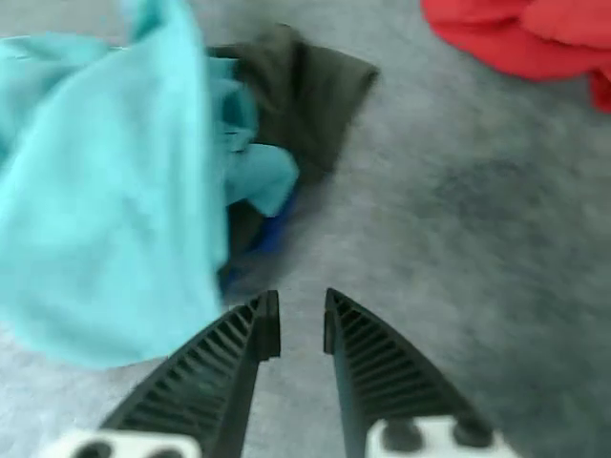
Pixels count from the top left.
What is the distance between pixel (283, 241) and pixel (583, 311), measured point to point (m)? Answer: 0.172
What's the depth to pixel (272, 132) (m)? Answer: 0.229
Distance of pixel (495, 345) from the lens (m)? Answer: 0.237
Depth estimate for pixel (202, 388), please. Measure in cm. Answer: 9.1
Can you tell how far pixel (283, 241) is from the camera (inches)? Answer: 10.8
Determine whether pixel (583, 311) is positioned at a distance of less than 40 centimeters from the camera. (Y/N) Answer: Y
